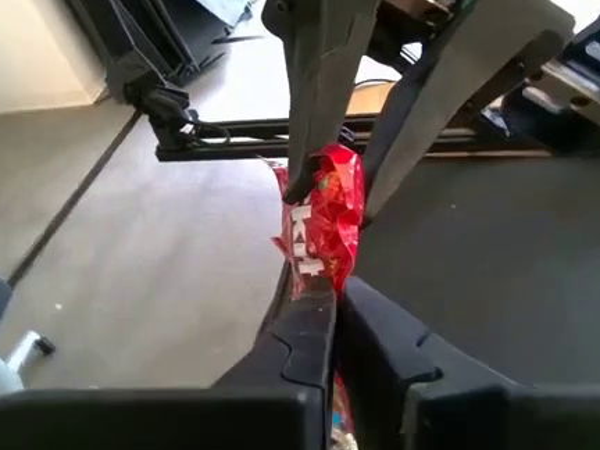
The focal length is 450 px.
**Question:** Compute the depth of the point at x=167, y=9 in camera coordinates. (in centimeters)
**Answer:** 259.2 centimeters.

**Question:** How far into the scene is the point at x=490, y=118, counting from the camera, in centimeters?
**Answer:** Somewhere near 56.5 centimeters.

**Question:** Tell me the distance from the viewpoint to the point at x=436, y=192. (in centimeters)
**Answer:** Roughly 55.6 centimeters from the viewpoint.

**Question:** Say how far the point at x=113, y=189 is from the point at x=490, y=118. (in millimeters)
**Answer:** ~1994 millimeters

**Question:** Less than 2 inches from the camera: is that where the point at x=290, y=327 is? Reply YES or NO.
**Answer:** NO

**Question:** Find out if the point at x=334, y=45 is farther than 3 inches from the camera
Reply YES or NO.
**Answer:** YES

